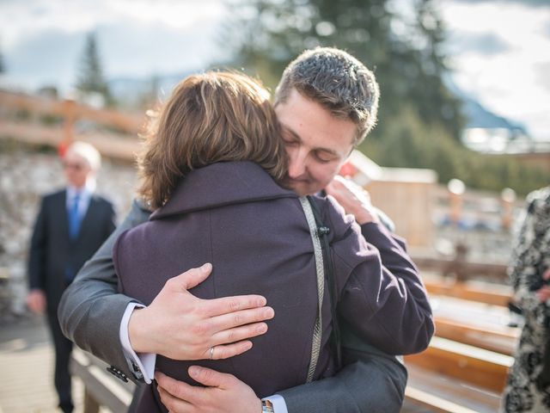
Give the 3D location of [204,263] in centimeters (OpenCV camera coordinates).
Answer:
(-19, 15, 135)

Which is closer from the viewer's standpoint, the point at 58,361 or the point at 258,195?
the point at 258,195

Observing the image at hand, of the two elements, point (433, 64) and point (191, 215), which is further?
point (433, 64)

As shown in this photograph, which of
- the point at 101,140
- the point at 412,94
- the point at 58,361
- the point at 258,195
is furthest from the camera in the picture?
the point at 412,94

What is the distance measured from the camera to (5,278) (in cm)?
563

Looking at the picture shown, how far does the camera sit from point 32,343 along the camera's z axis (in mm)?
7324

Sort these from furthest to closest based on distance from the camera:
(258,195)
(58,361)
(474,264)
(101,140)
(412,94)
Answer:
(412,94) > (101,140) > (474,264) > (58,361) > (258,195)

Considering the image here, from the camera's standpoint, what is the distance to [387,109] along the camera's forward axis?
25.5 metres

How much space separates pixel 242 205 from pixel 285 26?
82.0ft

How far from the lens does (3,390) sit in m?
5.21

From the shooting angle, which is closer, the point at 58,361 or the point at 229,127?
the point at 229,127

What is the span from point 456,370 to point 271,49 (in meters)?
23.4

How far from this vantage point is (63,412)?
4523mm

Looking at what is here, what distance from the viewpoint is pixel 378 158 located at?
23.0 m

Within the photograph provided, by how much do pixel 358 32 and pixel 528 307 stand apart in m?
24.9

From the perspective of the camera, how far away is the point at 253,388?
1.43m

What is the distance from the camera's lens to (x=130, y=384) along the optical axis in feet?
9.64

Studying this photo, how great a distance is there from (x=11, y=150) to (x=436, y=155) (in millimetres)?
18372

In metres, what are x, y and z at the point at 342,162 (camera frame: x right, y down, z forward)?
(0.24, -0.16, 1.83)

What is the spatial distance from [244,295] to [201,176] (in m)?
0.35

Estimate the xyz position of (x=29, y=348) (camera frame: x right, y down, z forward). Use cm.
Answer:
(-341, 198, 703)

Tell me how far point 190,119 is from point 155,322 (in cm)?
57

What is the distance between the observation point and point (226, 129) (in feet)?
4.76
